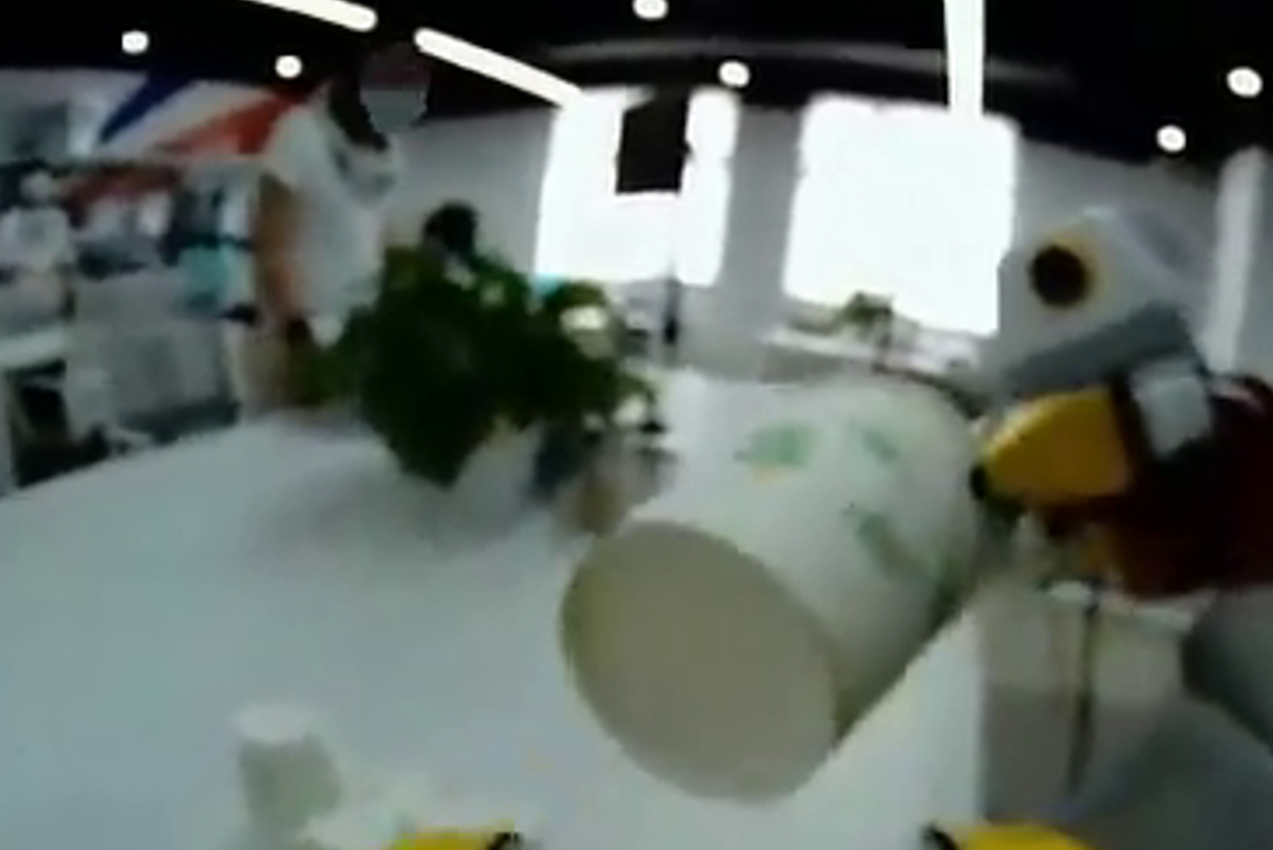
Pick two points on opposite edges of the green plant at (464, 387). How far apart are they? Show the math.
True size ~ 24.7 cm
Endpoints: (403, 463), (545, 290)
Size in pixels = sqrt((545 - 403)**2 + (463 - 290)**2) = 224 px
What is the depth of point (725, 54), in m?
4.339
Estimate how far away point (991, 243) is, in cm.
477.3
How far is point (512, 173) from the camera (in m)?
5.513
